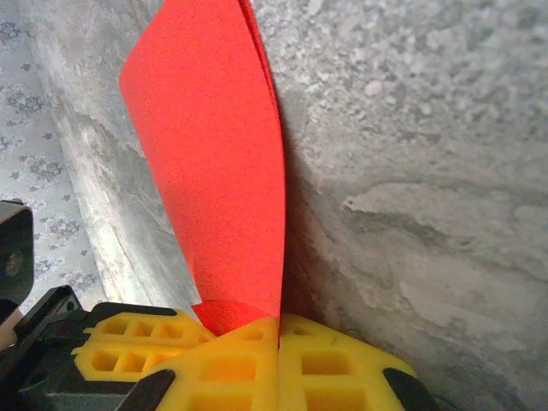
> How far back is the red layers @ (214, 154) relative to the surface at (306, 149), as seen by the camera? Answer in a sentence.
Measured from the camera, the red layers @ (214, 154) sits behind the surface at (306, 149) by 33 millimeters.
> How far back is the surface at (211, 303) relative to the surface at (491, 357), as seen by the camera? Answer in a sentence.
Measured from the camera, the surface at (211, 303) sits behind the surface at (491, 357) by 90 millimeters.
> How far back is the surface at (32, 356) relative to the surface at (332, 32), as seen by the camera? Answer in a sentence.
Measured from the camera, the surface at (32, 356) sits behind the surface at (332, 32) by 73 millimeters.
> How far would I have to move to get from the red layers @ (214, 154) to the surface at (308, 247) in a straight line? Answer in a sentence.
As the crow flies, the red layers @ (214, 154) to the surface at (308, 247) is 46 millimeters.
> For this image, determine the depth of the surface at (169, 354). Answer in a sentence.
The surface at (169, 354) appears at a camera distance of 140 millimeters.
